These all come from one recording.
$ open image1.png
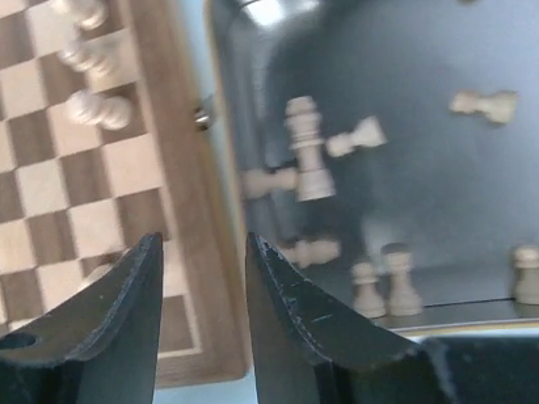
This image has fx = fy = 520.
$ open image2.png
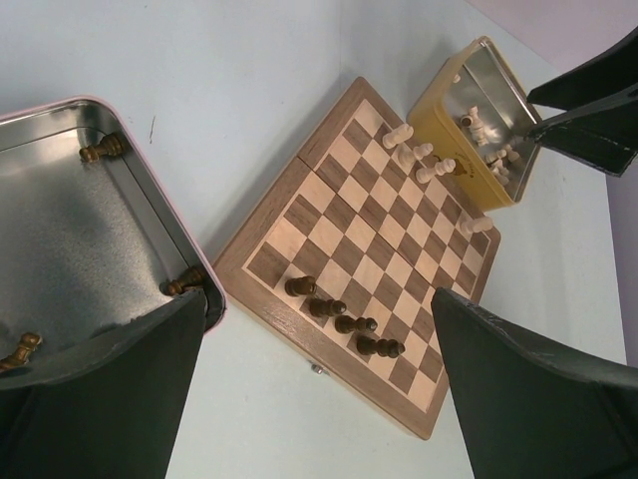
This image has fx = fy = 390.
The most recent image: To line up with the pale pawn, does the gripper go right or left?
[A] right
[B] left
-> A
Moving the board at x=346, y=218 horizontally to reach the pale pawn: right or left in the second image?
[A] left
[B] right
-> B
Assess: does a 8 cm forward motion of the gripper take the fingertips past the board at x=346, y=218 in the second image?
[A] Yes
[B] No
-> B
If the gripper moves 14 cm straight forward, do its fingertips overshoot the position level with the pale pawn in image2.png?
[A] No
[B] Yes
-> A
